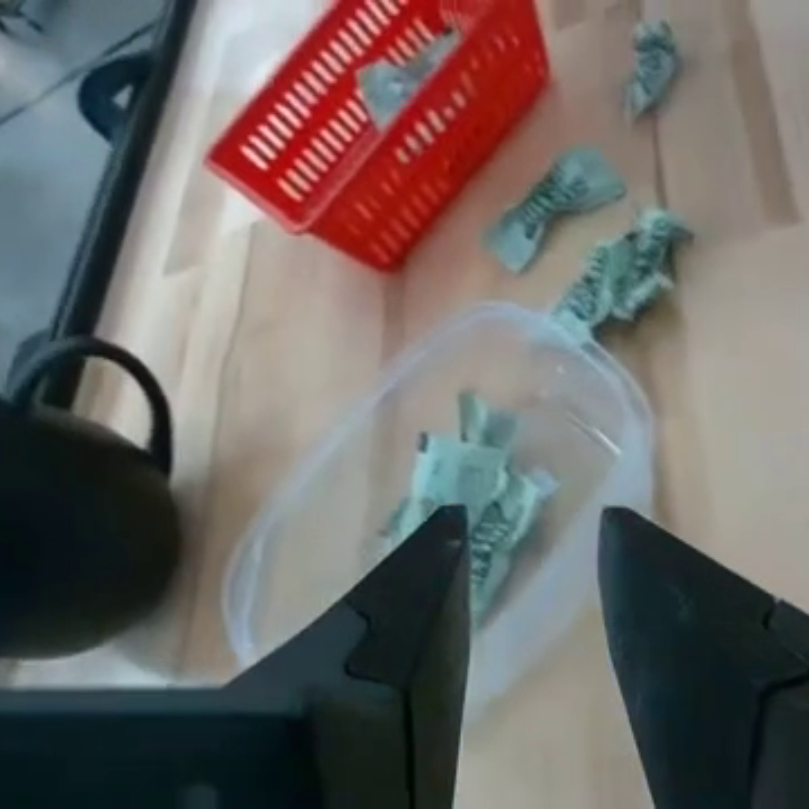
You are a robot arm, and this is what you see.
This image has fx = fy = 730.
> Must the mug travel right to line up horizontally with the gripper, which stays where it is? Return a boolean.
true
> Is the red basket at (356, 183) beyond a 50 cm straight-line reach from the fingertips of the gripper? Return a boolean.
false
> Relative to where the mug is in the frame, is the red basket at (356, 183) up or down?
up
